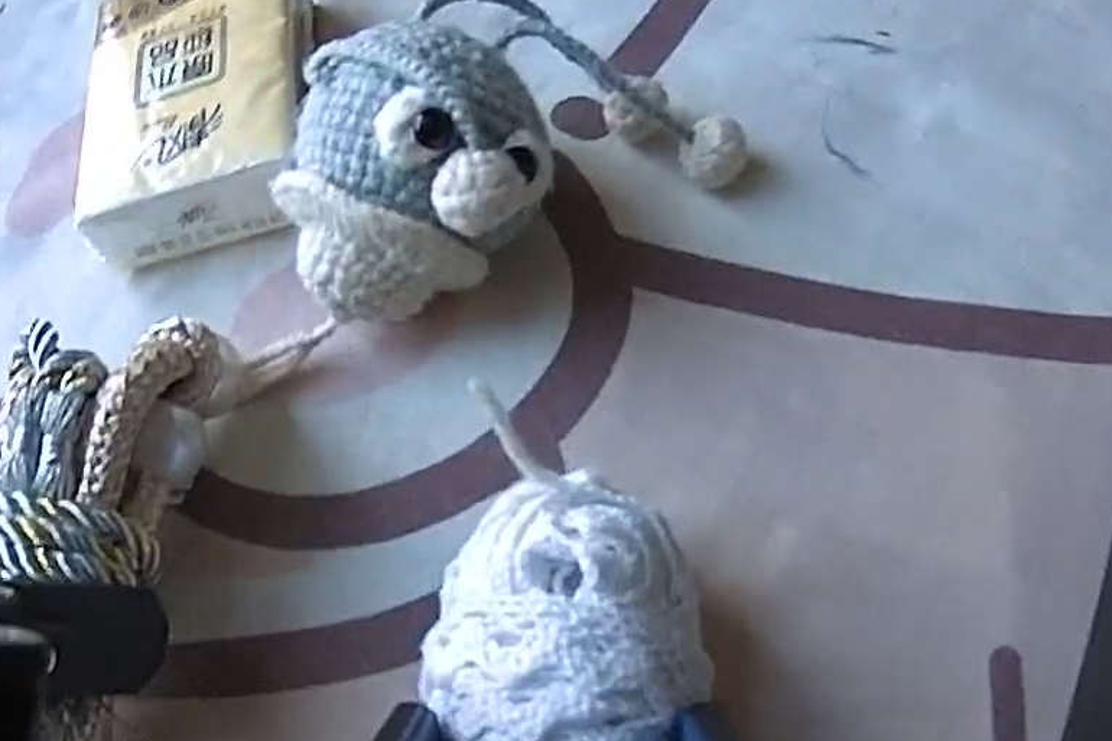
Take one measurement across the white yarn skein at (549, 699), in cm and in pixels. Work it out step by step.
Physical span ≈ 3.5 cm
Opposite edges: (419, 682), (675, 716)
Span in pixels = √((675 - 419)² + (716 - 682)²) = 258 px
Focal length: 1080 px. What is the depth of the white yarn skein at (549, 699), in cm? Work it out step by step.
Depth = focal length × physical span / span in pixels = 1080 × 3.5 / 258 = 14.7 cm
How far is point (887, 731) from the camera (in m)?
0.18
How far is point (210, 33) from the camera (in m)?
0.23
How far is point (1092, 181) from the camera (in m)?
0.22
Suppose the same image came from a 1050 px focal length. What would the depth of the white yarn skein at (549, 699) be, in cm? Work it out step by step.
Depth = focal length × physical span / span in pixels = 1050 × 3.5 / 258 = 14.2 cm
